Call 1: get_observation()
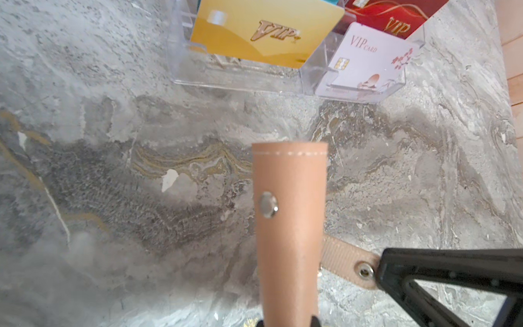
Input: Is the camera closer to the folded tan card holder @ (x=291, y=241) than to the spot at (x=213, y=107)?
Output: Yes
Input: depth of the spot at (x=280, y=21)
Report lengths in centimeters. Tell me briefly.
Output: It's roughly 16.4 centimeters from the lens.
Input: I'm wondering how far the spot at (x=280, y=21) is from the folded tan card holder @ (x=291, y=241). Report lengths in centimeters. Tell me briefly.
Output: Around 13.9 centimeters, point to point.
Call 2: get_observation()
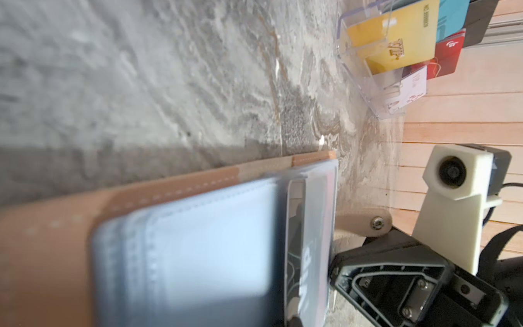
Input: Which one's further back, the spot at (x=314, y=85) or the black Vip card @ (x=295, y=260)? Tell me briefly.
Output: Farther: the spot at (x=314, y=85)
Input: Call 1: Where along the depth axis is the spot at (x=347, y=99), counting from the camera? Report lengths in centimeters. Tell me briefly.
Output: 23.5 centimeters.
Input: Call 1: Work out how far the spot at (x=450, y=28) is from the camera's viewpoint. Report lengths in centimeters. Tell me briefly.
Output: 37.5 centimeters, roughly.
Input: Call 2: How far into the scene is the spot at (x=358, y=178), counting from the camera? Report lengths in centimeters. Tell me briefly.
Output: I'd say 25.4 centimeters.
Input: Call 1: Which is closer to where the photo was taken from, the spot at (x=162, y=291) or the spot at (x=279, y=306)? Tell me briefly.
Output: Closer: the spot at (x=279, y=306)
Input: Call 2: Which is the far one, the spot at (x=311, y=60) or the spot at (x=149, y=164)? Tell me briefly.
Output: The spot at (x=311, y=60) is the more distant one.
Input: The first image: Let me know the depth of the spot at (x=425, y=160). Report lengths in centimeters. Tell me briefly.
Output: About 28.7 centimeters.
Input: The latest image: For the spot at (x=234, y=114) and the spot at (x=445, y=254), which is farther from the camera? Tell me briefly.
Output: The spot at (x=445, y=254) is further away.
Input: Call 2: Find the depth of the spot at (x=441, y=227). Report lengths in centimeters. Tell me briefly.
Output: 17.7 centimeters from the camera.
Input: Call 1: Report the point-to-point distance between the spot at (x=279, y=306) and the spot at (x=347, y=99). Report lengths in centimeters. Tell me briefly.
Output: approx 20.3 centimeters
